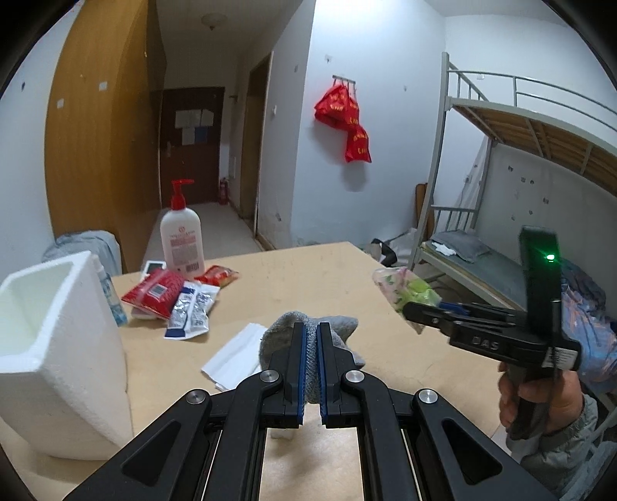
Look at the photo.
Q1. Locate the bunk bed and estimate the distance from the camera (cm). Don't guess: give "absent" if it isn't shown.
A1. (483,259), 143.6 cm

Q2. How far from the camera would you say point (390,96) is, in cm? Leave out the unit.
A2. 153.8

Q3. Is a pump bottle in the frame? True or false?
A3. True.

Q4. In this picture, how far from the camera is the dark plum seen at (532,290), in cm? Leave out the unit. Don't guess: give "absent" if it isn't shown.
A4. absent

